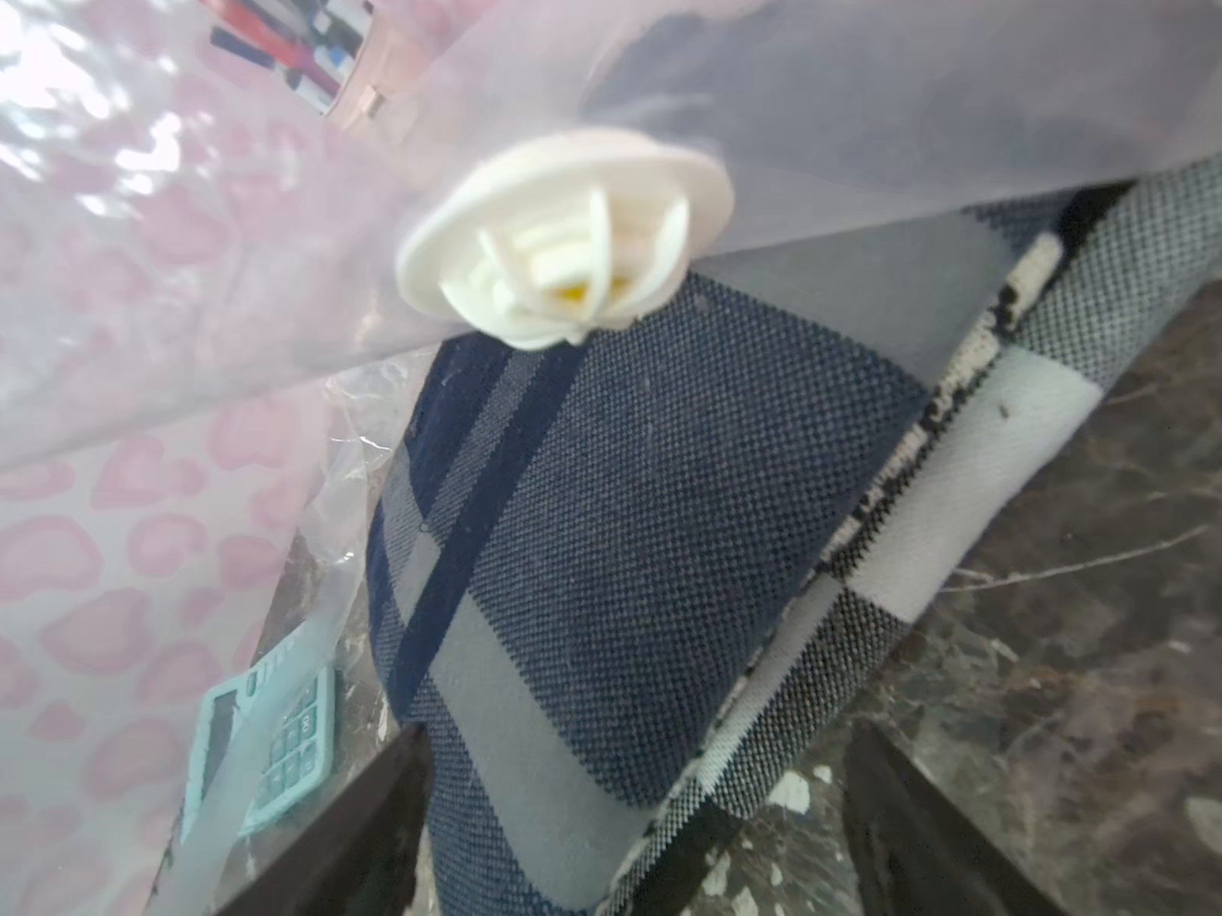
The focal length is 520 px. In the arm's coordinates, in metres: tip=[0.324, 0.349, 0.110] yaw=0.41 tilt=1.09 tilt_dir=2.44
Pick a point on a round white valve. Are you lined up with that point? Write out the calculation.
Round white valve: at (595, 272)
Where the gripper would land if lowered straight down: (817, 747)
Error right in the picture ≈ 0.021 m (measured parallel to the ground, though from here the point appears left of the landing spot)
Error up in the picture ≈ 0.068 m
Picture right, in the arm's axes = (cos(yaw), sin(yaw)) = (cos(0.41), sin(0.41)) = (0.917, 0.399)
Picture up, in the arm's axes = (-sin(yaw), cos(yaw)) = (-0.399, 0.917)
Move = error right × picture right + error up × picture up = 0.021 × (0.917, 0.399) + 0.068 × (-0.399, 0.917) = (-0.008, 0.071) m
New position = tip + move = (0.324, 0.349) + (-0.008, 0.071) = (0.316, 0.420) m
Length of the move = √((-0.008)² + 0.071²) = 0.071 m
Lined up (within 0.02 m)? 0.071 ≥ 0.02, so no
